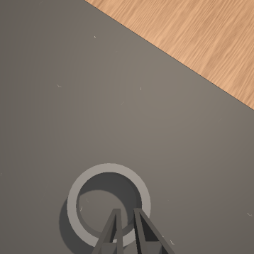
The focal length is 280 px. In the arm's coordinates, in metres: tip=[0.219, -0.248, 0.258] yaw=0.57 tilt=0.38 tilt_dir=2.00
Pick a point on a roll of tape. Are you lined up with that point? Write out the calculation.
Roll of tape: at (71, 206)
Where the gripper would land: (108, 197)
Offset right in the image ≈ -0.044 m
Offset up in the image ≈ -0.007 m
Image right, in the arm's axes = (cos(yaw), sin(yaw)) = (cos(0.57), sin(0.57)) = (0.842, 0.540)
Image up, in the arm's axes = (-sin(yaw), cos(yaw)) = (-0.540, 0.842)
Move = offset right × image right + offset up × image up = -0.044 × (0.842, 0.540) + (-0.007) × (-0.540, 0.842) = (-0.033, -0.030) m
New position = tip + move = (0.219, -0.248) + (-0.033, -0.030) = (0.186, -0.278) m
Distance to move = √((-0.033)² + (-0.030)²) = 0.045 m
Lined up (within 0.02 m)? 0.045 ≥ 0.02, so no
